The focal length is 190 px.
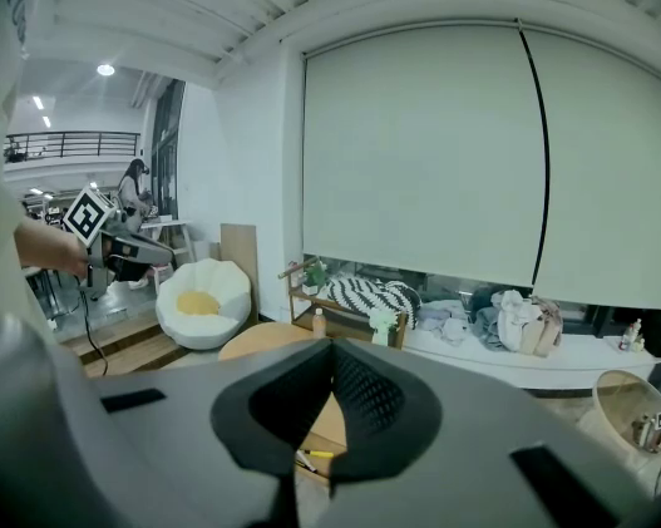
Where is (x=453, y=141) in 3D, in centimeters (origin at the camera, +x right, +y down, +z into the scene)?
(73.9, -72.8, 88.1)

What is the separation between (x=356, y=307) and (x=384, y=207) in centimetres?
71.2

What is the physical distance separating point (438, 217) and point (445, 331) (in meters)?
0.71

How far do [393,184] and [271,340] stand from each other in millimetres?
1205

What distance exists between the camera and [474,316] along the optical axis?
1154 millimetres

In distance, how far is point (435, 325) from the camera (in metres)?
1.13

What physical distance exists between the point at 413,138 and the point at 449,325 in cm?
120.8

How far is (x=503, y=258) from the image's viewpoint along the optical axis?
0.92 metres

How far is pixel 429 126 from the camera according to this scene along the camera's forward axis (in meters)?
0.92

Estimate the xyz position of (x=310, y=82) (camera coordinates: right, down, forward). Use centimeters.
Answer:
(-18.3, -152.9, 120.2)

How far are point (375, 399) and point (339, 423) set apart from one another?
0.72 metres

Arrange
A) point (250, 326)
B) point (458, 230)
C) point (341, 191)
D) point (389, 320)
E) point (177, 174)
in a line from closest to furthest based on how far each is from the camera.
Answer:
1. point (389, 320)
2. point (458, 230)
3. point (341, 191)
4. point (250, 326)
5. point (177, 174)

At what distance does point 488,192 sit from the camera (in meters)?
0.87

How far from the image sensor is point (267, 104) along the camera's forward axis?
4.032ft

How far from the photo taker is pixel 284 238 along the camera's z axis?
1.47 m

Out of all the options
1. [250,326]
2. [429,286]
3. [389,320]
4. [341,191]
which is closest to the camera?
[389,320]

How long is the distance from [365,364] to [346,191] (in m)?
1.37

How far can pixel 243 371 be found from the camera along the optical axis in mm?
71

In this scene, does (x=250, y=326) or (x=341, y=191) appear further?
(x=250, y=326)

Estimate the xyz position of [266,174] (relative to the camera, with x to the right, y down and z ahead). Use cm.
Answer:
(-52.2, -71.2, 139.9)

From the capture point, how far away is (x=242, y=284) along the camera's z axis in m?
1.68

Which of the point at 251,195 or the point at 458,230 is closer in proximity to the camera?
the point at 458,230

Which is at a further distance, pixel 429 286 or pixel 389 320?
pixel 429 286
